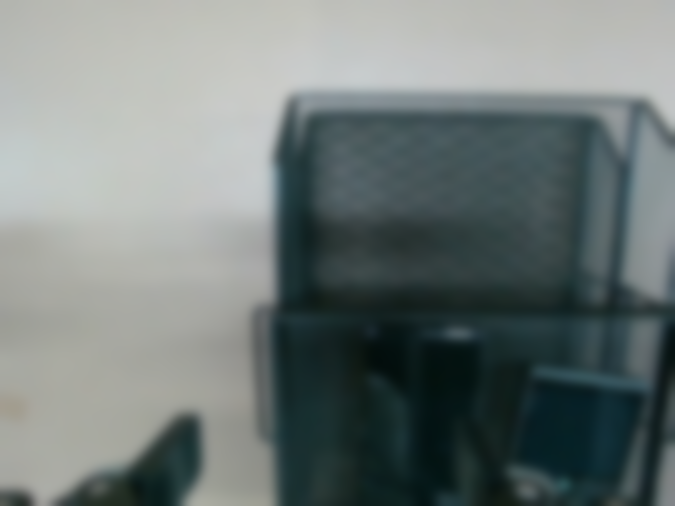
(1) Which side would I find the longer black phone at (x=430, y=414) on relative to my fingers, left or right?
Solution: right
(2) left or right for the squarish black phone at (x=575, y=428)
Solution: right
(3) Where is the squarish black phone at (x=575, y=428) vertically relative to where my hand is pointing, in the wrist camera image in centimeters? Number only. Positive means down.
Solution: +4.9
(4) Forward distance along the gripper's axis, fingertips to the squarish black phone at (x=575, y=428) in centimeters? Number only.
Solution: 9.2
